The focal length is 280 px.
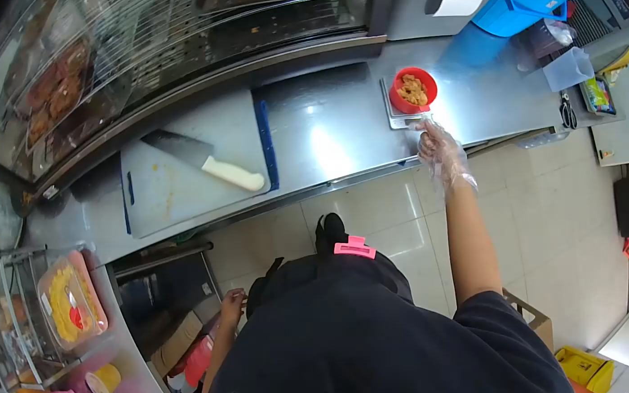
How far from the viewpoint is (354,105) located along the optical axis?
0.575 meters

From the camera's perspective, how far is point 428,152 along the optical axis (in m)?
0.476

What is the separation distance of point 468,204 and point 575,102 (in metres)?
0.720

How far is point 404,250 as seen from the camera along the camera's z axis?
52.18 inches

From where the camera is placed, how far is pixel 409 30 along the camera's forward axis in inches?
20.66

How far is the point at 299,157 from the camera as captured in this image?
580 mm

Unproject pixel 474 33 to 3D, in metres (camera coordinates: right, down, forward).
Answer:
(0.401, -0.461, 0.561)

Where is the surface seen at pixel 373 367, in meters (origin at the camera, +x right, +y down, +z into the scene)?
(0.044, 0.142, 0.194)

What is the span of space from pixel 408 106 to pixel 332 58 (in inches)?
6.98

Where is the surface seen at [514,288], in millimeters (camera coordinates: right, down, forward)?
(1218, 565, 1309)

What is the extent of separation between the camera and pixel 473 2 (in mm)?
351

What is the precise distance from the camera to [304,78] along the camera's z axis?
1.830 feet

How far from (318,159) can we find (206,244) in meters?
0.999

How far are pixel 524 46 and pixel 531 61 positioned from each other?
5.9 cm

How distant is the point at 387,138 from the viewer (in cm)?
59.0

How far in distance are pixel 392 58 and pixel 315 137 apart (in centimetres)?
29.8

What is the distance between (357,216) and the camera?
4.703 ft

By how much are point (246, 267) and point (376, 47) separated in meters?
1.208
